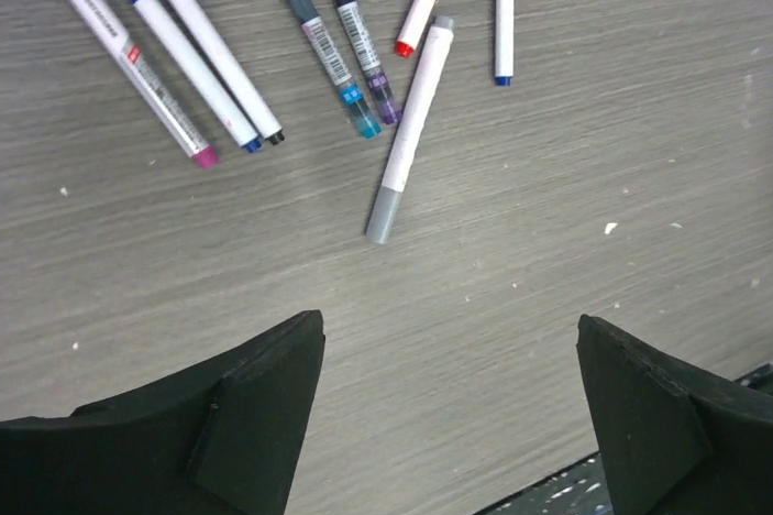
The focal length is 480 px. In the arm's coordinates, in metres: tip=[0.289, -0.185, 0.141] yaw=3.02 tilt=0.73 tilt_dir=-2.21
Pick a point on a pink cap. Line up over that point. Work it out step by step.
Pink cap: pixel (206, 159)
Where the gripper would land: (358, 245)
Gap right in the picture ~ -0.070 m
Gap up in the picture ~ 0.049 m
Picture right, in the arm's axes = (cos(yaw), sin(yaw)) = (cos(3.02), sin(3.02)) = (-0.993, 0.121)
Picture up, in the arm's axes = (-sin(yaw), cos(yaw)) = (-0.121, -0.993)
Move = gap right * picture right + gap up * picture up = -0.070 * (-0.993, 0.121) + 0.049 * (-0.121, -0.993) = (0.064, -0.057) m
Target = tip + move = (0.289, -0.185) + (0.064, -0.057) = (0.353, -0.242) m
Length of the move = sqrt(0.064**2 + (-0.057)**2) = 0.086 m
Lined up before moving (within 0.02 m)? 0.086 >= 0.02, so no
